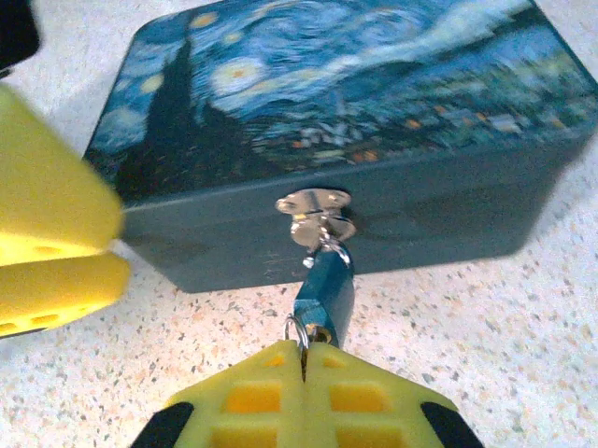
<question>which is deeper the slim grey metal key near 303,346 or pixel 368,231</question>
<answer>pixel 368,231</answer>
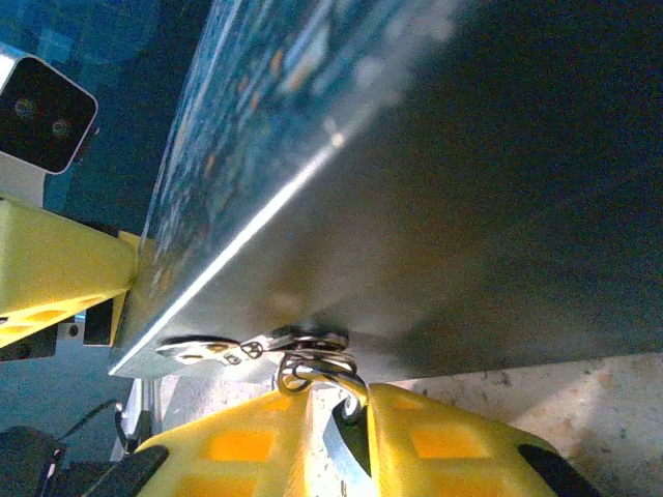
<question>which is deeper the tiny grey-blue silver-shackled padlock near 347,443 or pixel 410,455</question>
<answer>tiny grey-blue silver-shackled padlock near 347,443</answer>
